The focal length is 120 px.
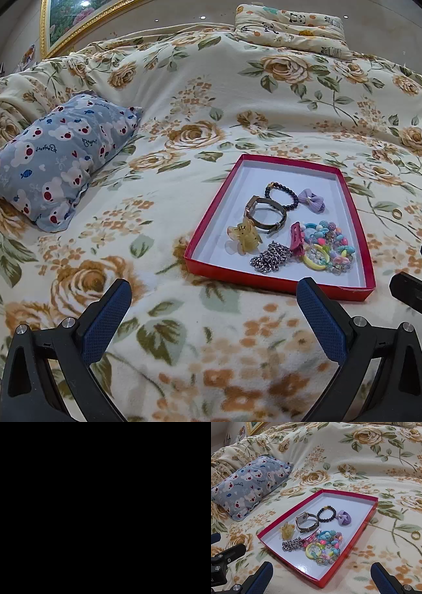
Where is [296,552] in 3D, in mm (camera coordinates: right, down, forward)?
(-42, 91, 226)

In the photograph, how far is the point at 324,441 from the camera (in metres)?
0.618

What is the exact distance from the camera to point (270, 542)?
0.898 feet

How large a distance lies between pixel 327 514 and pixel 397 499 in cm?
24.8

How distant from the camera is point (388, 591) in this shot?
5.9 cm

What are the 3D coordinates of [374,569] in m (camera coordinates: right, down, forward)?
(0.056, 0.057, 0.090)

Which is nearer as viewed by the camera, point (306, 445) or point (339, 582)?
point (339, 582)

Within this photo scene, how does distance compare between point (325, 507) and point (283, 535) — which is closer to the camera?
point (283, 535)

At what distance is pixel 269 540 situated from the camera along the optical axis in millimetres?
283

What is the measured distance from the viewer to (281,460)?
840 millimetres

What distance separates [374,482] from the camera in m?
0.477

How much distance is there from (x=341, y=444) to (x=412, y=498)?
45.7cm

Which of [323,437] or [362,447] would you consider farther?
[323,437]

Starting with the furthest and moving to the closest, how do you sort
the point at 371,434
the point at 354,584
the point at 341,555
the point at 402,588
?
the point at 371,434
the point at 341,555
the point at 354,584
the point at 402,588

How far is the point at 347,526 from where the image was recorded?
0.877 ft

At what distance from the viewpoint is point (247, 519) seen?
1.629 ft

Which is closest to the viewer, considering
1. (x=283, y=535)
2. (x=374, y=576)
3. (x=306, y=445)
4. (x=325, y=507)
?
(x=374, y=576)

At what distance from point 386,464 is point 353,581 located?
21.97 inches

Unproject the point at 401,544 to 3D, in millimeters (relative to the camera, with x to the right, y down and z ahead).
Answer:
(167, 64, 178)

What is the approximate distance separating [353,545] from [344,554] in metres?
0.037

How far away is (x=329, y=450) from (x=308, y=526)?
19.86 inches

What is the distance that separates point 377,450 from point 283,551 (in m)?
0.612

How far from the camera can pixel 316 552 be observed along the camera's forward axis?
0.211 metres
